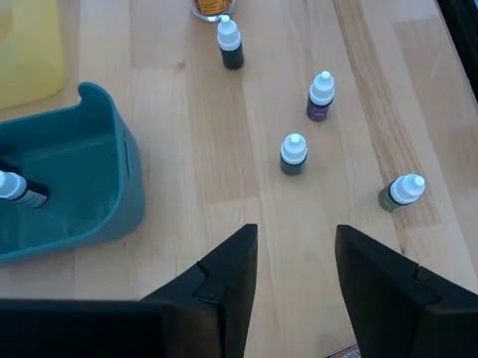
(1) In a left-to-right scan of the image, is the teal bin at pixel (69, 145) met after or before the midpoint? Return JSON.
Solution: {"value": "before"}
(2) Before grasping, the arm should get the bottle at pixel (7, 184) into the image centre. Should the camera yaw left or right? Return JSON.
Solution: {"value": "left"}
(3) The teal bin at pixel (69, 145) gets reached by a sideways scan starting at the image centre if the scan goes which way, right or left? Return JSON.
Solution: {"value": "left"}
